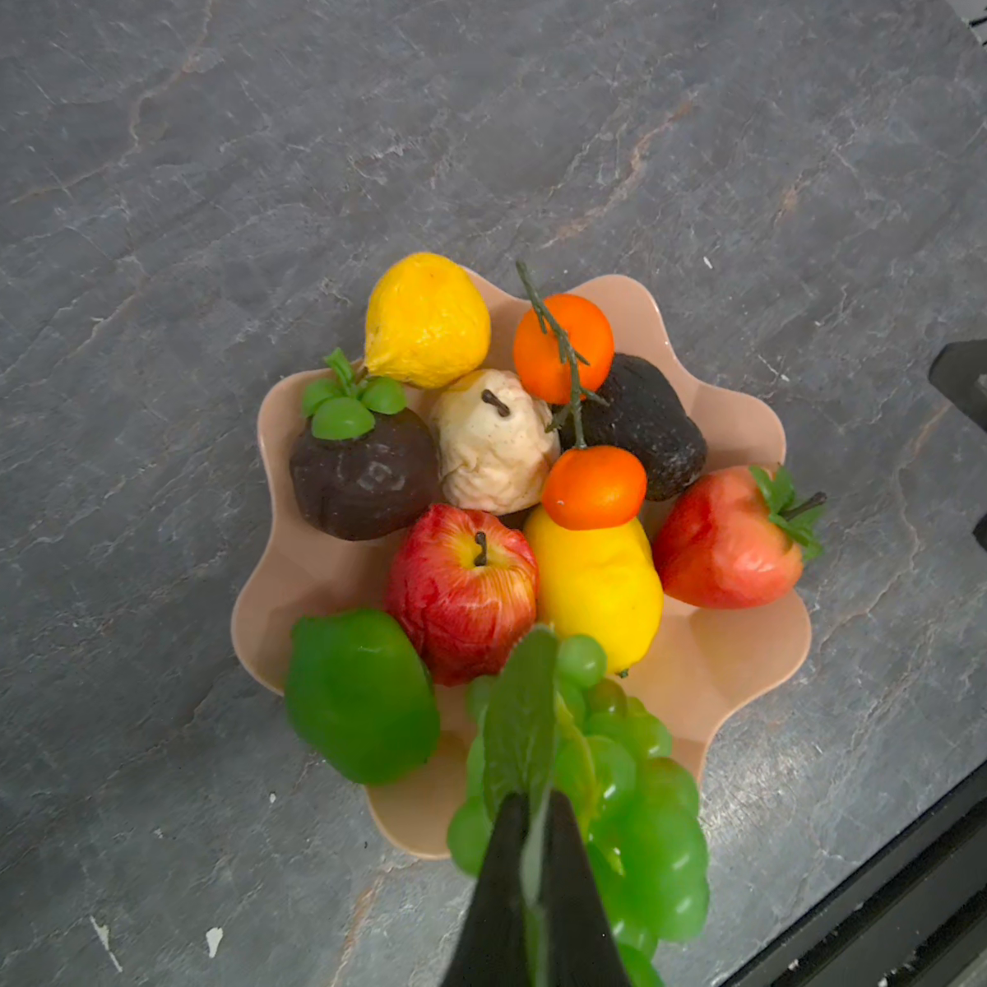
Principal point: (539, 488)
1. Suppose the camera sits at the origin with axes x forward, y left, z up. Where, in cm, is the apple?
(21.6, 2.9, -3.2)
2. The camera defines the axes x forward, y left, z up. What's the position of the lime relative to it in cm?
(19.2, 6.1, -6.2)
